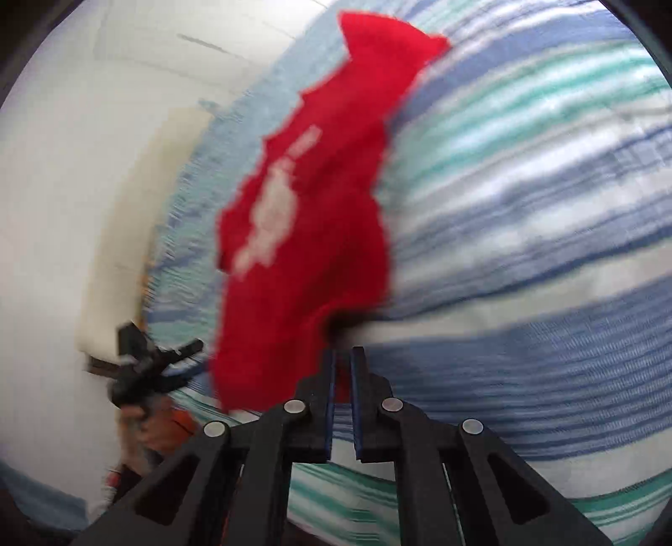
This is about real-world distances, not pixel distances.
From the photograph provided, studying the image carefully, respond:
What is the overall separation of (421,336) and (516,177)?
0.080 m

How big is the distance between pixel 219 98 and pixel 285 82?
5.916 feet

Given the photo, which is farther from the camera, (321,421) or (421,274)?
(421,274)

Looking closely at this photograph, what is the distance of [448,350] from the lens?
0.092 metres

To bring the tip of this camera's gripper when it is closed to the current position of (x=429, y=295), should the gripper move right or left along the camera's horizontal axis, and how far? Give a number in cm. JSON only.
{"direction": "right", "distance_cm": 3.7}

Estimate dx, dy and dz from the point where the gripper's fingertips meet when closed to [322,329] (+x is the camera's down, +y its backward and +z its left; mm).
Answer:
(-9, -18, 11)

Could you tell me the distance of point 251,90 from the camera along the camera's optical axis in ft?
4.070

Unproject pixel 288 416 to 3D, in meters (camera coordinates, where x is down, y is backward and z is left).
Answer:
(0.040, -0.068, 0.015)

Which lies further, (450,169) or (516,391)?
(450,169)

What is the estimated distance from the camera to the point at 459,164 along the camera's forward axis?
10.6 cm

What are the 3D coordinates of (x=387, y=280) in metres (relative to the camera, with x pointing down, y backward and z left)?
(-0.001, -0.126, -0.023)

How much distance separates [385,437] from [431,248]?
0.081 m

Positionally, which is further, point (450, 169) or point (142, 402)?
point (142, 402)

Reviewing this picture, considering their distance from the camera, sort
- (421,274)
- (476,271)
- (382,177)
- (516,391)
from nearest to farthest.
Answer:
1. (516,391)
2. (476,271)
3. (421,274)
4. (382,177)

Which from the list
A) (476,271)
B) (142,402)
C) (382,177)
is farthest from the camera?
(142,402)

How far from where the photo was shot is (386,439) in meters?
0.064

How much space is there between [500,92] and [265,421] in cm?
17.9

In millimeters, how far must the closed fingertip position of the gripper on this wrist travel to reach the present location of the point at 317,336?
23

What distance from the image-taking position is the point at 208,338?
1.383 ft

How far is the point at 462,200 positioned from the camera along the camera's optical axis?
102 mm

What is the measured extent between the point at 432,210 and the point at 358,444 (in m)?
0.103

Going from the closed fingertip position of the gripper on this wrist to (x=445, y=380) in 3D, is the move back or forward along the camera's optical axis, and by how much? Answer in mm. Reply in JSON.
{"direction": "back", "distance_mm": 40}

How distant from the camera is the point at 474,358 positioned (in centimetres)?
8.2

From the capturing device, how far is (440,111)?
121 mm

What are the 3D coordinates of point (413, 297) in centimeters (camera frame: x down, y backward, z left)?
(0.6, -11.2, -3.3)

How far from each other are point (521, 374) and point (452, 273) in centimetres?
5.0

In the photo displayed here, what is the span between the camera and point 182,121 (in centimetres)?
122.8
